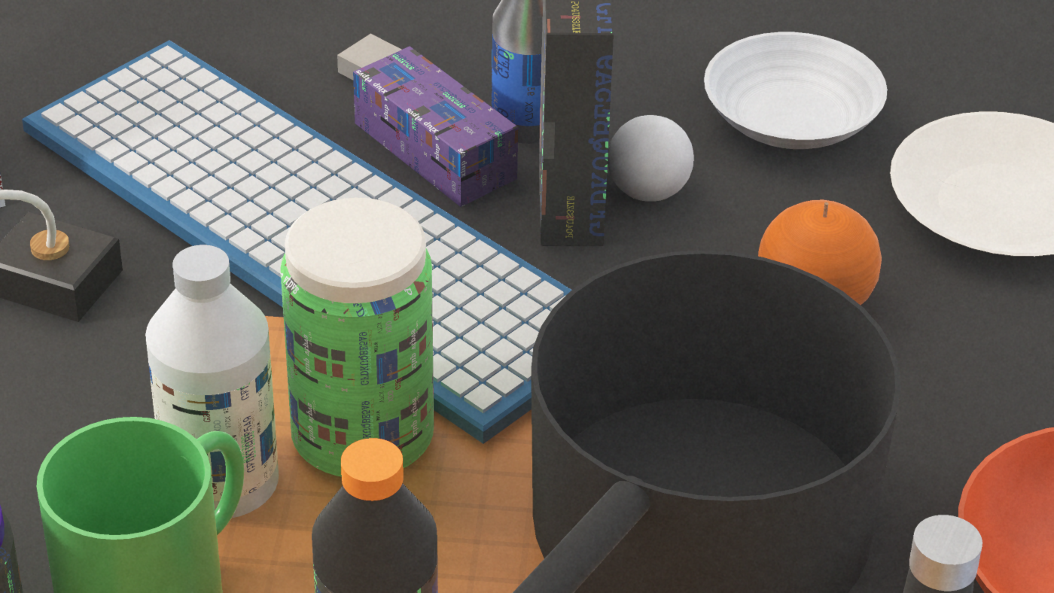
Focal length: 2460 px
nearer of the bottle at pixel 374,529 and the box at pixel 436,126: The bottle
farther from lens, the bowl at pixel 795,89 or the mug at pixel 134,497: The bowl
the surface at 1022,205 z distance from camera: 1.62 m
